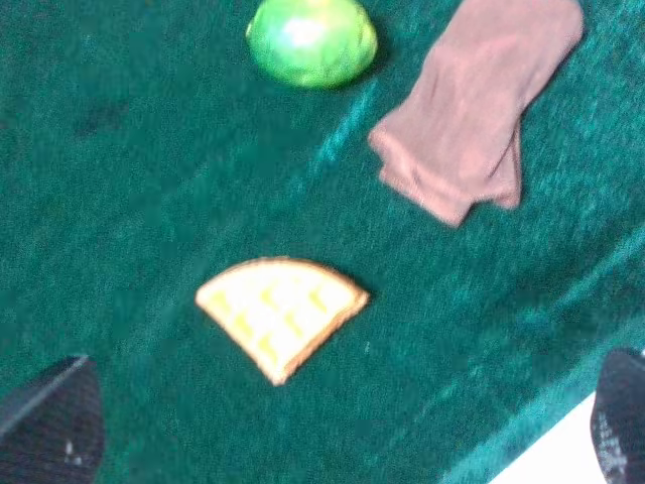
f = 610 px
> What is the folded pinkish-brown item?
Folded fabric, probably socks.
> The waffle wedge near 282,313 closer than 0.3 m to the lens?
No.
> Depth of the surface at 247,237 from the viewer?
The camera is 0.445 m from the surface at 247,237.
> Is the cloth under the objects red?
No, it's dark green.
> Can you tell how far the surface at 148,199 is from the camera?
The depth is 0.449 m.
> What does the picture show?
A waffle-like wedge, a shiny green lime-like fruit and a folded pinkish-brown fabric item lie on a dark green cloth, with dark gripper tips at the lower edges.
